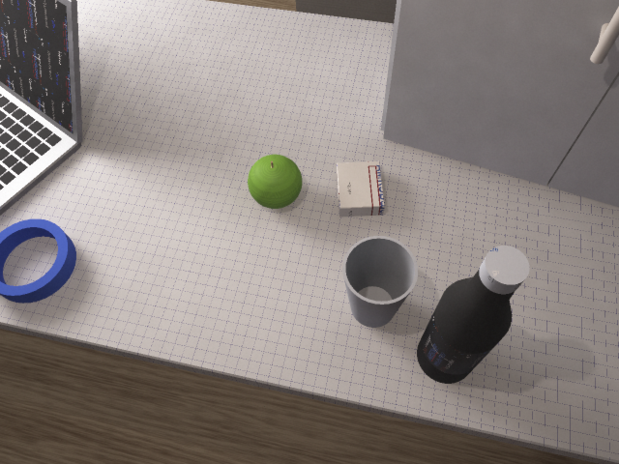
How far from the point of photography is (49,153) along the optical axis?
70.6 cm

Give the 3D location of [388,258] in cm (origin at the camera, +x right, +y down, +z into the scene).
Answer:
(8.2, 2.8, 55.3)

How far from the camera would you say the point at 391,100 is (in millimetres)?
641

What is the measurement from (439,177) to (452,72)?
14.8 centimetres

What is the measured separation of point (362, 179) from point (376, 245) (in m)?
0.142

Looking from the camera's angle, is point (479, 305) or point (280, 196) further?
point (280, 196)

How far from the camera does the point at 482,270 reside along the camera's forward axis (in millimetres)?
377

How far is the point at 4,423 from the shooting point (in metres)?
1.319

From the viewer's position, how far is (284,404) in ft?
4.318

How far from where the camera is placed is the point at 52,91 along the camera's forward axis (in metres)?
0.692

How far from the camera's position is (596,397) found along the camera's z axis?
1.789 ft

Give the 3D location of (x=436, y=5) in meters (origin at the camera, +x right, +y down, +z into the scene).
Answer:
(0.121, -0.216, 0.509)

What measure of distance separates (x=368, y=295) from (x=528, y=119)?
0.262 metres

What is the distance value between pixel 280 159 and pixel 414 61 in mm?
185

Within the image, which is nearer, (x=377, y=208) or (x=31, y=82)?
(x=377, y=208)

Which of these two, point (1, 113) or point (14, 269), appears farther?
point (1, 113)

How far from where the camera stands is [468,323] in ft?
1.388
